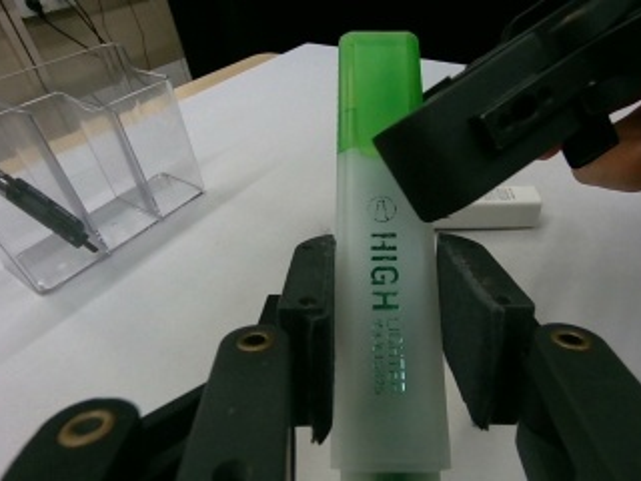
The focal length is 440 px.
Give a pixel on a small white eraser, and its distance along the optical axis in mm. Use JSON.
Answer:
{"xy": [499, 205], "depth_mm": 241}

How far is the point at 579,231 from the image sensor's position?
0.804 ft

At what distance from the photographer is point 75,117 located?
241 mm

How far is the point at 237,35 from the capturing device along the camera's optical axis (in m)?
1.151

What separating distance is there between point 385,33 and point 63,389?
210 millimetres

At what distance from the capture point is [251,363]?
0.208ft

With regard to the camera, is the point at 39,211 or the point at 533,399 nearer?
the point at 533,399

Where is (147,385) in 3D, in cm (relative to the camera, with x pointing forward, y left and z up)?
(20.4, 7.9, -6.7)

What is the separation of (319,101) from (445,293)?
1.277ft

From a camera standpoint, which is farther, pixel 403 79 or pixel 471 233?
pixel 471 233

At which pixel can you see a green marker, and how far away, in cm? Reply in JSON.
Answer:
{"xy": [387, 301], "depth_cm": 8.1}

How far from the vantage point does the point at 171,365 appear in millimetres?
212

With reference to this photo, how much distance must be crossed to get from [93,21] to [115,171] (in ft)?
6.006

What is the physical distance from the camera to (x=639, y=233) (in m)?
0.237

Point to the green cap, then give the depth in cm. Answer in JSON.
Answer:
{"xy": [379, 91], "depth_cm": 9.5}

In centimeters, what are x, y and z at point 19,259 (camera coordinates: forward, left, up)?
(24.6, 16.4, -1.0)

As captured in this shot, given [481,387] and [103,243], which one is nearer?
[481,387]

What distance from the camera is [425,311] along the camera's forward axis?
82 mm

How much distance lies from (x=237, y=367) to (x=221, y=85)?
0.511m

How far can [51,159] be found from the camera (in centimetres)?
23.9
